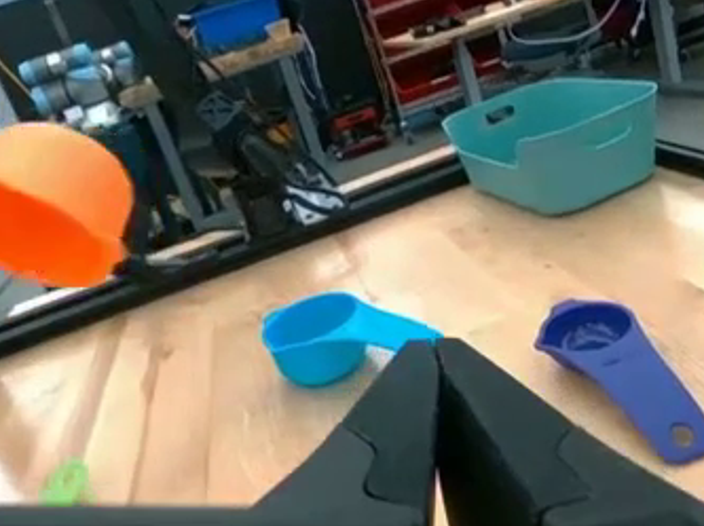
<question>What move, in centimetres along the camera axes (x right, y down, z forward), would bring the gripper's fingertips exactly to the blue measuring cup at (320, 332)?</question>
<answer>-4.1, 4.0, 36.5</answer>
